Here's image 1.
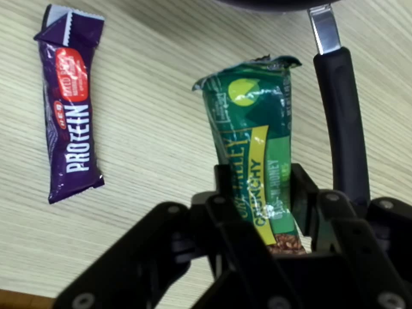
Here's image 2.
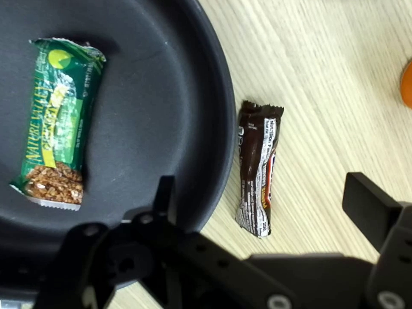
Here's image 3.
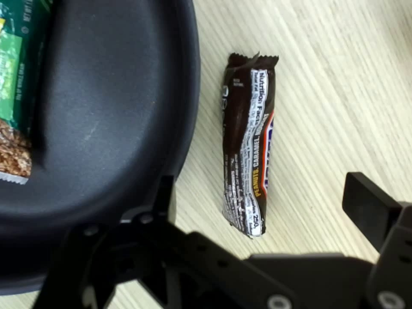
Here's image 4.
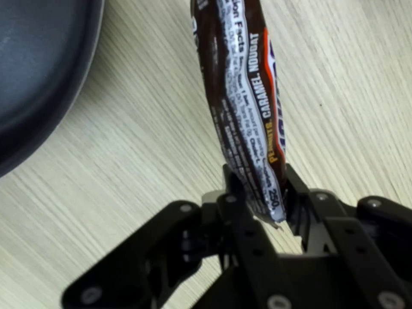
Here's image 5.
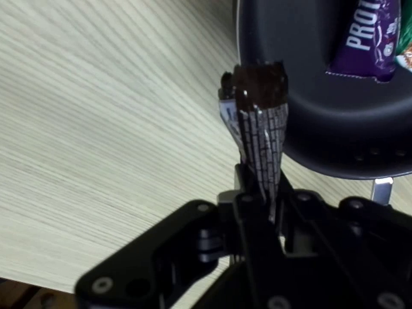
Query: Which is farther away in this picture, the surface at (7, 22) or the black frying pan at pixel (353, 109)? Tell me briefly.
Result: It's the black frying pan at pixel (353, 109).
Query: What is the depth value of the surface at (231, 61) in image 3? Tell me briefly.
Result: 20.6 centimeters or so.
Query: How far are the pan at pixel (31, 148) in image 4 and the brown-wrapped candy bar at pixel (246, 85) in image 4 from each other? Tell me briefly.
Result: 12.3 centimeters or so.
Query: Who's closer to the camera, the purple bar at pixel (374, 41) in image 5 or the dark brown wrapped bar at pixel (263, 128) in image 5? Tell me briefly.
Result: The nearer one is the dark brown wrapped bar.
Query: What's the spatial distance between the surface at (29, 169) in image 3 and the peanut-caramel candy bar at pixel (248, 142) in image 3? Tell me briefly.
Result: I'd say 15.5 centimeters.
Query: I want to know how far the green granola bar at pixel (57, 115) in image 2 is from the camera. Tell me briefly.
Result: That's 22.6 centimeters.
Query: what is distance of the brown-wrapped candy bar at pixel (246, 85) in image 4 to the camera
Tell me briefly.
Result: I'd estimate 13.2 centimeters.
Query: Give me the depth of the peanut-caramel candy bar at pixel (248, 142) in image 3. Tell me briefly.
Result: About 20.5 centimeters from the camera.
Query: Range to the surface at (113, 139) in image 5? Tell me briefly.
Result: It's 26.1 centimeters away.
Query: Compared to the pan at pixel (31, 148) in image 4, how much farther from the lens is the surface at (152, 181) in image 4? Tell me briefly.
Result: Estimated 7.9 centimeters.
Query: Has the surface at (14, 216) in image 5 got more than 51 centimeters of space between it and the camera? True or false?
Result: false
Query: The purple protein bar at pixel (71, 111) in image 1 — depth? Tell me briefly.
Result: Its depth is about 22.7 centimeters.
